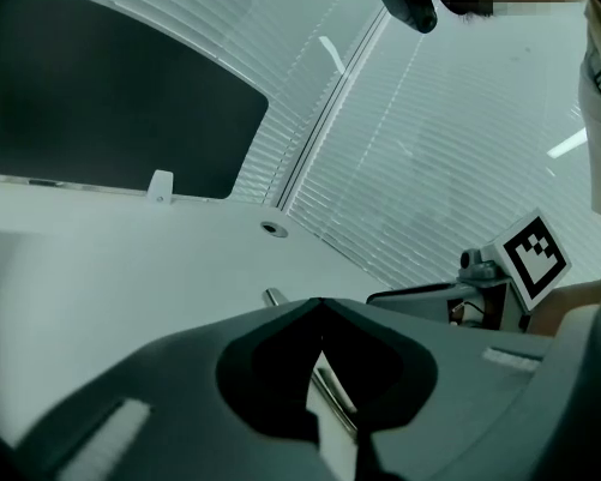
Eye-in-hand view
Prompt: Is the spot at (x=433, y=296) located more distant from the camera compared to the spot at (x=251, y=227)? (yes/no)
Response: No

Prompt: How far is the spot at (x=330, y=168) from me, looking through this camera in inches? Number only.
Response: 20.7

Prompt: Along the viewing direction, how far away is the spot at (x=358, y=118) in inches? Number only.
Response: 18.1

Prompt: Looking at this photo, what's the depth of the spot at (x=265, y=127) in inches? Number only.
Response: 15.0

Prompt: Could you work out the distance between the spot at (x=265, y=127) and the spot at (x=374, y=184) in inches? Number only.
Response: 12.9

